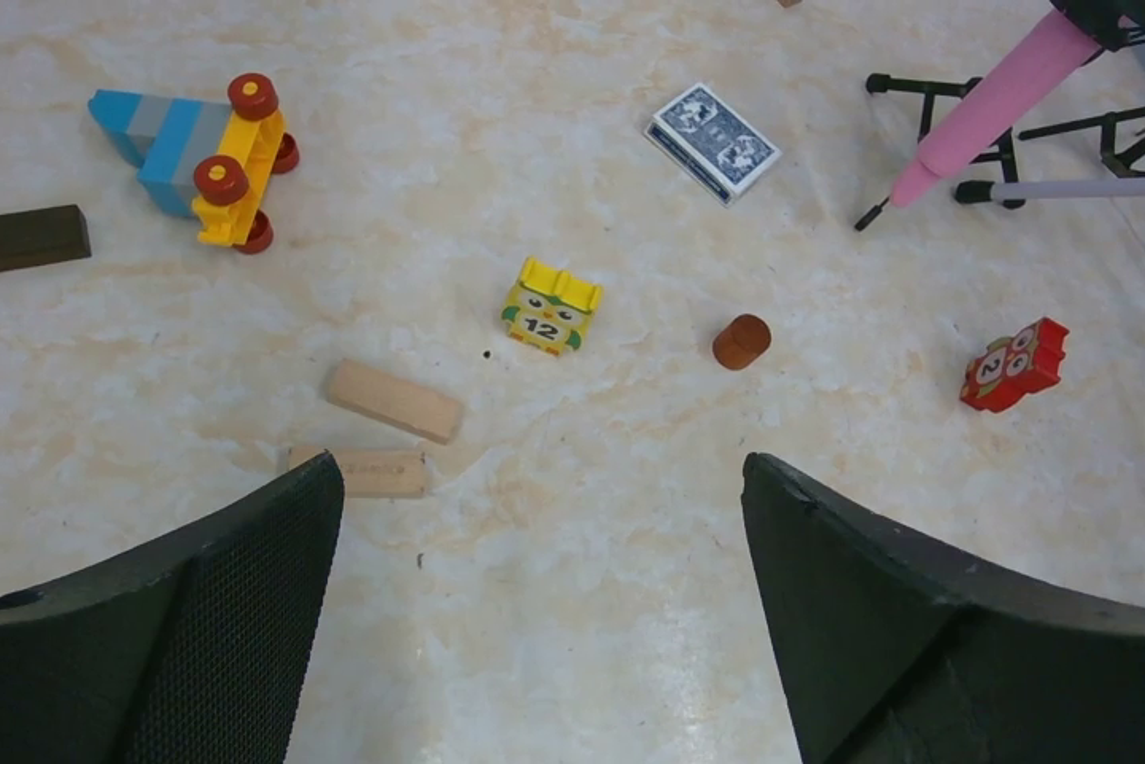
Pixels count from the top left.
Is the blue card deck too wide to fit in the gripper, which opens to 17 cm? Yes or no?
no
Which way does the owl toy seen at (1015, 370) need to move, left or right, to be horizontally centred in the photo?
left
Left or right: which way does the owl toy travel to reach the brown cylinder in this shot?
left
